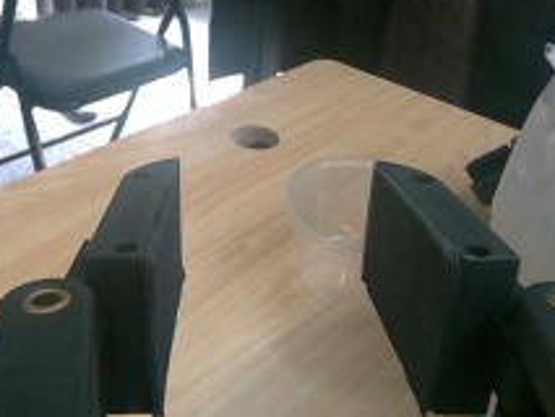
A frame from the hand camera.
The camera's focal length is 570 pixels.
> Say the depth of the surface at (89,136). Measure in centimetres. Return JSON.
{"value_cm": 165}
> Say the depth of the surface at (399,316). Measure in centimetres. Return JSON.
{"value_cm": 10}
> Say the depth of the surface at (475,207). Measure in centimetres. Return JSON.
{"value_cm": 53}
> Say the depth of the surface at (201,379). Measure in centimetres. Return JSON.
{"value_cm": 34}
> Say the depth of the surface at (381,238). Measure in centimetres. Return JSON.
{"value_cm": 10}
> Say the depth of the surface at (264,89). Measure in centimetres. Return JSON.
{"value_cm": 68}
